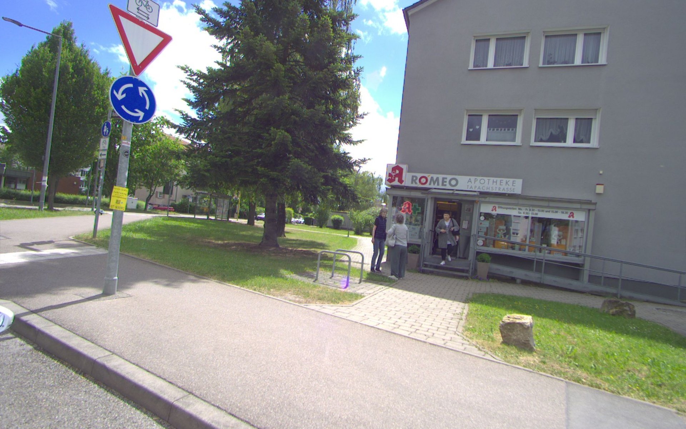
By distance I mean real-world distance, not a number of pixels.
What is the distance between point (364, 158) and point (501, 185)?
5.03 meters

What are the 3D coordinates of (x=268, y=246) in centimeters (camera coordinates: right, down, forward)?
(-281, 81, 1302)

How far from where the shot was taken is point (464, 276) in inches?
447

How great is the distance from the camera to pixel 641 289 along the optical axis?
37.5 feet

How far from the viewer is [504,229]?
42.2 ft

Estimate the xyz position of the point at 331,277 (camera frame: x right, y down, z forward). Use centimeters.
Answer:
(-30, 123, 835)

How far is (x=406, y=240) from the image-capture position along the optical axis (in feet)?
31.0

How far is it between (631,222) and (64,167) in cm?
2625

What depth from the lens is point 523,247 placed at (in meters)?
12.4

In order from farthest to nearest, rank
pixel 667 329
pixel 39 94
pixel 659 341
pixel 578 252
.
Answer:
pixel 39 94 > pixel 578 252 > pixel 667 329 > pixel 659 341

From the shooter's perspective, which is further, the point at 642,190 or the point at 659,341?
the point at 642,190

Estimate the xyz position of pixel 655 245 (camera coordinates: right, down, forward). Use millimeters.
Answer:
(9998, 673, 11353)

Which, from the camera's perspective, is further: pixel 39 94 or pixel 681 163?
pixel 39 94

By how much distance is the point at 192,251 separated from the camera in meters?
9.32

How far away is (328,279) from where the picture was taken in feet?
26.8

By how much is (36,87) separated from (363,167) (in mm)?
18751

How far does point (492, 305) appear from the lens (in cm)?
692

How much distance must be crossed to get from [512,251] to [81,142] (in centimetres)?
2253

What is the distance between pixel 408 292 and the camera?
7670 mm

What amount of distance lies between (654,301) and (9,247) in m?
15.7

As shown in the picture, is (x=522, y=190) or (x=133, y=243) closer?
(x=133, y=243)

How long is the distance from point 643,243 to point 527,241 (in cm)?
346

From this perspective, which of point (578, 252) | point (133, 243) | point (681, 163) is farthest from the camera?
point (681, 163)
